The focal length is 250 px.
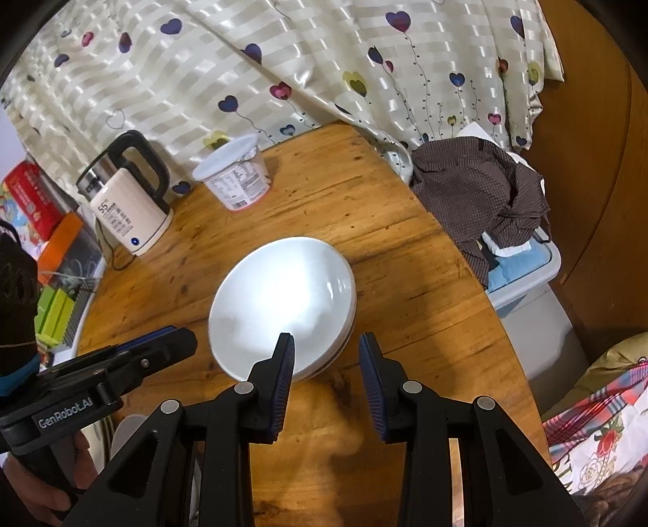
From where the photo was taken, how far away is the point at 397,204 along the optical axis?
264mm

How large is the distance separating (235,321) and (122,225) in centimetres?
42.6

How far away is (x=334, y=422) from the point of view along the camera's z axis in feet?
0.521

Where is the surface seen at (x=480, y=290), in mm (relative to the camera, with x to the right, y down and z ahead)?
(128, 12, 175)

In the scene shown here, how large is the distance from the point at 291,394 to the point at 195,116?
0.609m

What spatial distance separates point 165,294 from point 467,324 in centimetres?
38.0

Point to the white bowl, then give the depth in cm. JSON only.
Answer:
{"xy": [283, 300], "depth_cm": 19.1}

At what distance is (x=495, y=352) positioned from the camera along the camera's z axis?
5.68 inches

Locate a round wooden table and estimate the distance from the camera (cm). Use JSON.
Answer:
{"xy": [405, 251], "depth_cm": 22.3}

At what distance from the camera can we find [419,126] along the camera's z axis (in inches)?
22.61

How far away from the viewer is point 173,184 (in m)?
0.509

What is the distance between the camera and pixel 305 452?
5.91 inches

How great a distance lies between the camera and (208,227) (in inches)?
15.11

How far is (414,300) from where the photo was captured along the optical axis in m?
0.193

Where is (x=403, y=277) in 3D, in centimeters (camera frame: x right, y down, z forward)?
(6.9, 0.2, 20.9)

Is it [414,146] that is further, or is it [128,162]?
[414,146]

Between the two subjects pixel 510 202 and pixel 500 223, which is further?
pixel 500 223

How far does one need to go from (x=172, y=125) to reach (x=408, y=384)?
644 mm

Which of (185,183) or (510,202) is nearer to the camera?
(510,202)
